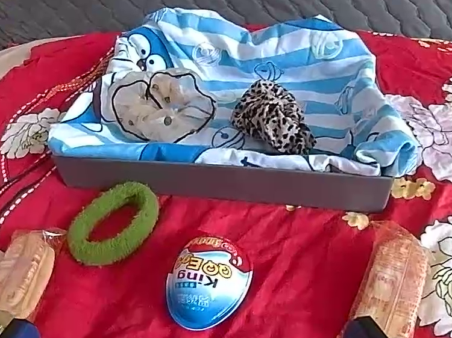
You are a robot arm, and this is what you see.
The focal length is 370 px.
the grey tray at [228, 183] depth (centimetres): 29.6
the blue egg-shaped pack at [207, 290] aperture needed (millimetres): 48
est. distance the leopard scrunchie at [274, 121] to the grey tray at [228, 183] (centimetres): 7.0
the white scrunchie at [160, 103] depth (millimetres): 373
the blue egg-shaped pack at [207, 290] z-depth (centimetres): 21.6
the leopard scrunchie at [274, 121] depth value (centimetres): 30.7
